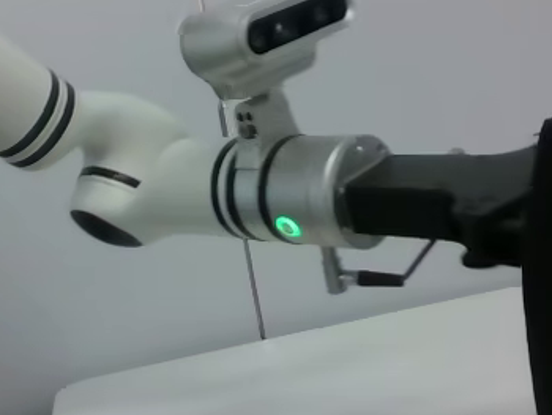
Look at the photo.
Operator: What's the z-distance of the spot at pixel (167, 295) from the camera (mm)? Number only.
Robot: 837
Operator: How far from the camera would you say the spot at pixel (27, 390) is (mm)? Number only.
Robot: 825
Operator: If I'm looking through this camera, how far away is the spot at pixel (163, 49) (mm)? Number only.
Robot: 816
